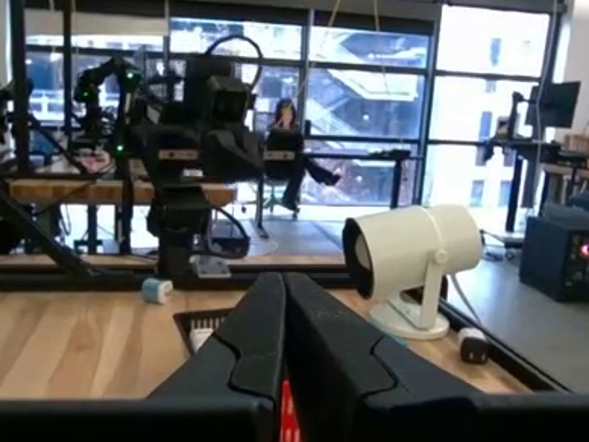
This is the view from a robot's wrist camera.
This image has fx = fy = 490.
Prompt: From the viewpoint of this shot, is point (x=456, y=3) under 40 feet away? Return a boolean.
Response: True

Prompt: Point (x=141, y=307) is how far from the camera? Answer in feet. Digits only.
Response: 2.2

Prompt: 30 feet: is point (x=434, y=3) farther than that from the camera? Return a boolean.
Response: False

Prompt: depth from camera for point (x=440, y=129)
Answer in feet. Digits only.
Response: 15.2

Prompt: I'm wondering how far point (x=416, y=105) is from point (x=243, y=123). Answer in feet. Digits only.
Response: 13.9

Prompt: Report the depth value at point (x=243, y=123). Answer in feet. Digits only.
Response: 1.9

Prompt: Work out how far point (x=360, y=365) is from the camera's viewpoint. Answer in feet. Digits only.
Response: 0.2

